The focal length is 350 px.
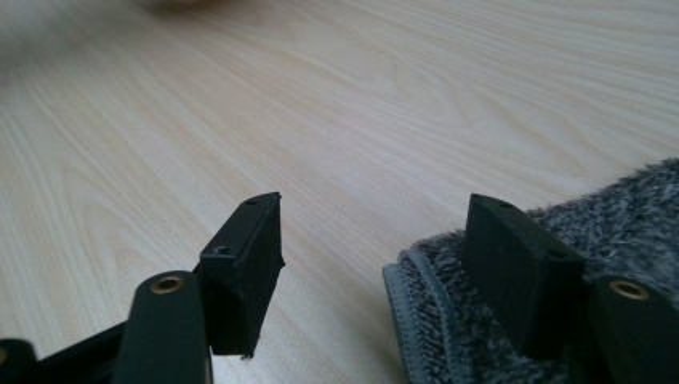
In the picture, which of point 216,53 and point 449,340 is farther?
point 216,53

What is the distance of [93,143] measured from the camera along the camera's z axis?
0.715 ft

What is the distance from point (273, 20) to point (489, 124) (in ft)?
0.600

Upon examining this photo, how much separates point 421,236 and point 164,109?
0.599 ft

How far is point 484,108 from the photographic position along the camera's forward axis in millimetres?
184

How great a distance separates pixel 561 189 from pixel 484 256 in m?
0.090

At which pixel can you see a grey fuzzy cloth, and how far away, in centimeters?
(633, 216), 12.2 centimeters

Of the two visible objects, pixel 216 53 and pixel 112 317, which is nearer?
pixel 112 317

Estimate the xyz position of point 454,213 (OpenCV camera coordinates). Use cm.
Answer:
(5.0, 1.0, 15.3)

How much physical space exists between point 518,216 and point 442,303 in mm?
34

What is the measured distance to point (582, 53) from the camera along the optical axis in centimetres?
19.4

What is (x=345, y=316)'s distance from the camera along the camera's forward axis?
0.445 feet

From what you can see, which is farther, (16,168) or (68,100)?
(68,100)

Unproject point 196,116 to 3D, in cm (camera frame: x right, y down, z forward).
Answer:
(-8.9, -4.7, 21.7)

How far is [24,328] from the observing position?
154 millimetres

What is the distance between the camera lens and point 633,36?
0.195m

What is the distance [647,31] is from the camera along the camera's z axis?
19.5 cm

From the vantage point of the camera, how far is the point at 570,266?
65mm
